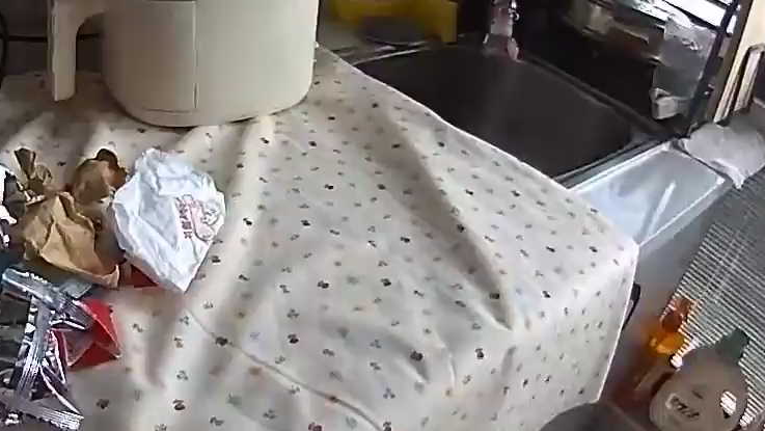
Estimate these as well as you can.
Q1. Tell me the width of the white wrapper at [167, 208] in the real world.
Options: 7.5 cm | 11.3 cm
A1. 7.5 cm

